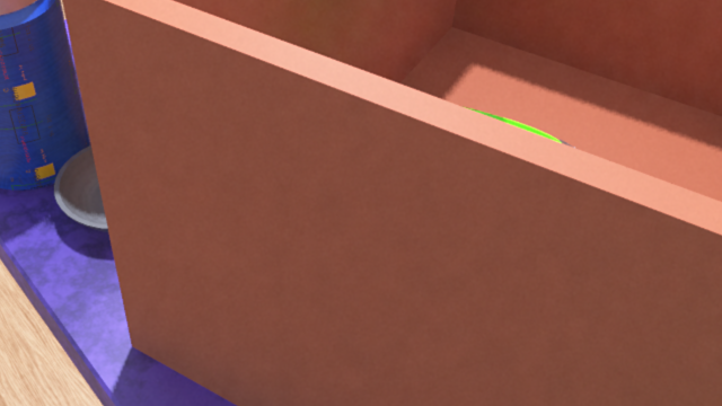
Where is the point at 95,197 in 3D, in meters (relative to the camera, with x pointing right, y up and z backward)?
(-0.168, 0.003, -0.529)

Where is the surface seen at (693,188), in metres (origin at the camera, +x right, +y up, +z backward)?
(0.220, 0.010, -0.572)

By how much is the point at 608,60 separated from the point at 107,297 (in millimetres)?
408

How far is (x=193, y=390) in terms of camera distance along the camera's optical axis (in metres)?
0.44

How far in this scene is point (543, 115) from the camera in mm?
621

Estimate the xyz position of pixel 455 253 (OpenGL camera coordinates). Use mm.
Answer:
(31, -17, -284)

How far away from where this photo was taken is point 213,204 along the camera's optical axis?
338 mm

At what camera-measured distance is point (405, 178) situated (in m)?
0.28

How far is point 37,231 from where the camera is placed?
0.51 meters

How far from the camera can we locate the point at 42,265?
492mm

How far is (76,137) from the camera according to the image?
0.53 meters

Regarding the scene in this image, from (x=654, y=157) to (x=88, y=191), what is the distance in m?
0.38

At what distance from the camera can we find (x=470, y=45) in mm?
682

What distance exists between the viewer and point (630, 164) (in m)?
0.59
